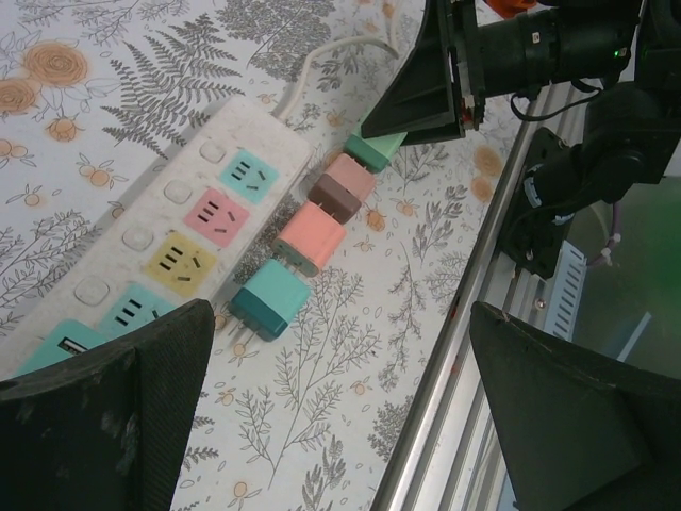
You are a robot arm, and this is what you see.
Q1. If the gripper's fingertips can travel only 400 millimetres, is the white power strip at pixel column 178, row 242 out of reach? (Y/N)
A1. N.

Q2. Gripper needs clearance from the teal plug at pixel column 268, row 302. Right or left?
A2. right

